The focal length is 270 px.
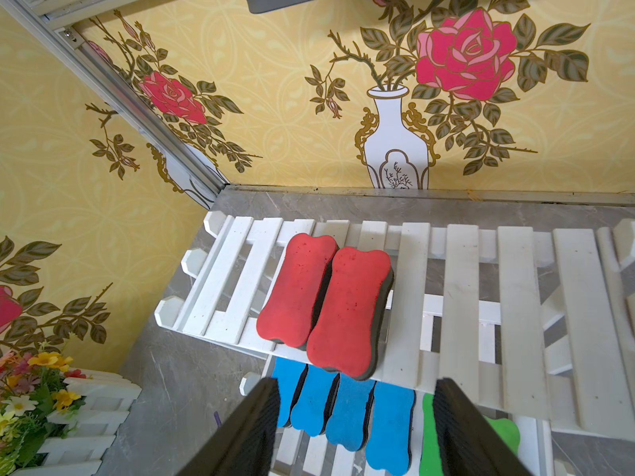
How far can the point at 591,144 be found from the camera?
0.354m

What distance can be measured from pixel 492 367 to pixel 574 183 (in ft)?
1.576

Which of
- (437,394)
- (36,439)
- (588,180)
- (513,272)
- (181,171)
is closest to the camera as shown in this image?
(437,394)

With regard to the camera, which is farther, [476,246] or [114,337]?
[114,337]

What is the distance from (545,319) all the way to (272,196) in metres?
0.620

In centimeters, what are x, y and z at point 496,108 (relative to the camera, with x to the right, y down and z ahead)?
(26.7, -18.0, 37.0)

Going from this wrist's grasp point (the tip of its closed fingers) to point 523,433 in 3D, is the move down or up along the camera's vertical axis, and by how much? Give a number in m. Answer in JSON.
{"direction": "down", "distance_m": 0.104}

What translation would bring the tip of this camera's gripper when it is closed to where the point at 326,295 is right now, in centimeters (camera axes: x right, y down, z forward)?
(-0.7, -2.0, 6.2)

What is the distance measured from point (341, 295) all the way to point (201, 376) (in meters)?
0.469

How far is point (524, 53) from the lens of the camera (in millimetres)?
306

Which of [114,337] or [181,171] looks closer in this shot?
[114,337]

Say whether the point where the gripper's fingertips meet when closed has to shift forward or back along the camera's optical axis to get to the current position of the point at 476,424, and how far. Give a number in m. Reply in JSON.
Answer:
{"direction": "back", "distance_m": 0.029}

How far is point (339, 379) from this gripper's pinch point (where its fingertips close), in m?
0.202

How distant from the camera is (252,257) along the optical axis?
0.725 ft

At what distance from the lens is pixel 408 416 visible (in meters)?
0.231

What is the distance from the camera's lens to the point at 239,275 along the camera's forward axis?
0.744ft

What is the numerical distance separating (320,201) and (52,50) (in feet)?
1.710

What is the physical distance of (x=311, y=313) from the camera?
0.508 feet

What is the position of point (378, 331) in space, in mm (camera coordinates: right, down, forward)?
(34, 48, 143)

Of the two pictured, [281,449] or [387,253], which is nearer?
[387,253]

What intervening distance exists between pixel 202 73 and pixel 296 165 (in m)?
0.234

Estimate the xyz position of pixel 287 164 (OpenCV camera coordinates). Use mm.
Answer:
(-66, -161, 647)

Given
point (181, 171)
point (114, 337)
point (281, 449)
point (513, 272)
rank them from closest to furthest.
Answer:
point (513, 272), point (281, 449), point (114, 337), point (181, 171)

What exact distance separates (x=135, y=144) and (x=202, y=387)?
1.671 ft

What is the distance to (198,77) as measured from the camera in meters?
0.526

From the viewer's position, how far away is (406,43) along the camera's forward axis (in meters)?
0.352

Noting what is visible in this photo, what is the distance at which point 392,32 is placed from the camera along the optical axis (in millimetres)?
349
